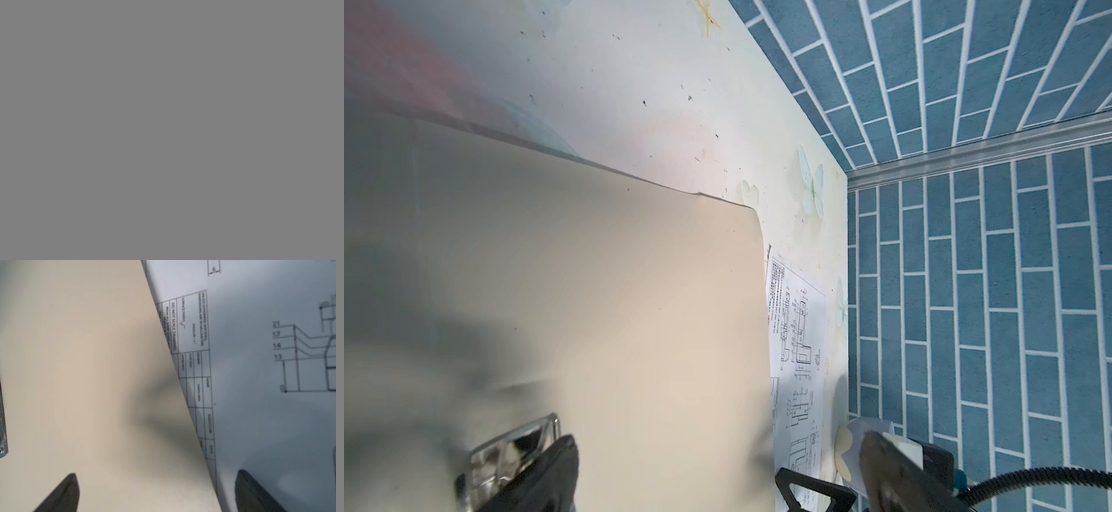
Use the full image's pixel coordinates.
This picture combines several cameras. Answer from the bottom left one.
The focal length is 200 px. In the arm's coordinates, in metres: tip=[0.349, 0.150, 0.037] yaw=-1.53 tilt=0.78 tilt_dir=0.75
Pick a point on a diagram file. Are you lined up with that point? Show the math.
Diagram file: pixel (326, 336)
Going straight down, the gripper lands at: (173, 464)
Error right in the picture ≈ 0.072 m
Error up in the picture ≈ 0.061 m
Picture right, in the arm's axes = (cos(yaw), sin(yaw)) = (cos(-1.53), sin(-1.53)) = (0.041, -0.999)
Picture up, in the arm's axes = (-sin(yaw), cos(yaw)) = (0.999, 0.041)
Move = error right × picture right + error up × picture up = 0.072 × (0.041, -0.999) + 0.061 × (0.999, 0.041) = (0.064, -0.069) m
Goal = tip + move = (0.349, 0.150) + (0.064, -0.069) = (0.413, 0.081) m
Length of the move = √(0.064² + (-0.069)²) = 0.094 m
Lined up (within 0.02 m)? 0.094 ≥ 0.02, so no
